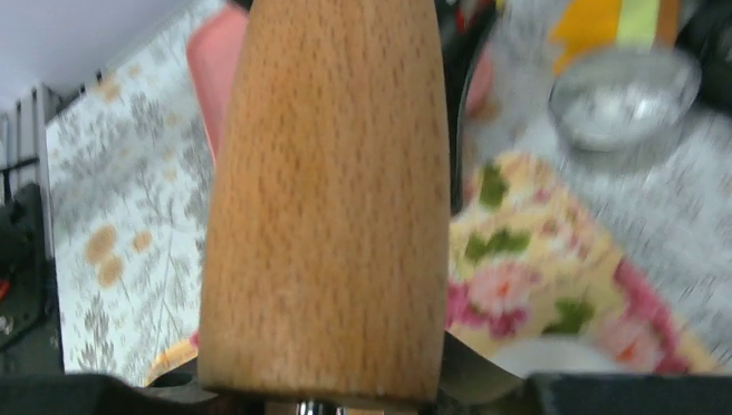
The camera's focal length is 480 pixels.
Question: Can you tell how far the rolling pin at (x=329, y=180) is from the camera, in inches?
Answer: 2.6in

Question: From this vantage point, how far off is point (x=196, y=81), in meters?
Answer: 0.479m

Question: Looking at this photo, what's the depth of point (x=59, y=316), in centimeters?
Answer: 41.4cm

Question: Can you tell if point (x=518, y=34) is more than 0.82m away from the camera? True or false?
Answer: False

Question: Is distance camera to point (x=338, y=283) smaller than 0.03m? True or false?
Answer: False

